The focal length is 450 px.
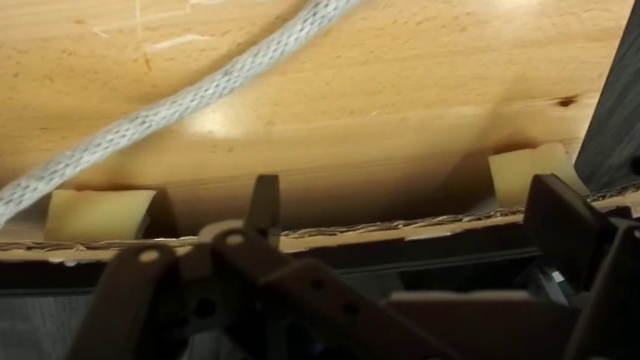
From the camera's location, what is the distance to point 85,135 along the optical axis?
0.326 metres

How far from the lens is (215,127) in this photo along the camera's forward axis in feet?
1.080

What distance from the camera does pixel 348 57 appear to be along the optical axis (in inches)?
11.95

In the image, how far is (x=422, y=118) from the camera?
337 millimetres

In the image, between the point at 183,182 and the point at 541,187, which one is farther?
the point at 183,182

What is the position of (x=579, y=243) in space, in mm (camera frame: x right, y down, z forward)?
(74, 18, 127)

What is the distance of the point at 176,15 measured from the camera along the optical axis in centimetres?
27.7

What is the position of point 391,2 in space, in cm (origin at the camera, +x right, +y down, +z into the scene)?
(4.5, -11.3, 28.3)

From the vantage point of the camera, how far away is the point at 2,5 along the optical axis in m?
0.271

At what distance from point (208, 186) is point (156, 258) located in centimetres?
26.4

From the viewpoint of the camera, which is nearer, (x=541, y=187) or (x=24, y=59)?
(x=541, y=187)

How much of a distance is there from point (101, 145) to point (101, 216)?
7.3 cm

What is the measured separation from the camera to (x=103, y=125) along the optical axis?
322 millimetres

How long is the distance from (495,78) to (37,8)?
30.2 cm

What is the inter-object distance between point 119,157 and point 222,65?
113 millimetres

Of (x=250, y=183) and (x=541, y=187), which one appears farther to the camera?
(x=250, y=183)

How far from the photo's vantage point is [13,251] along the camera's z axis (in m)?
0.300

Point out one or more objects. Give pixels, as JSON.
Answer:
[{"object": "rope", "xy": [190, 101]}, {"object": "strip", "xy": [362, 234]}]
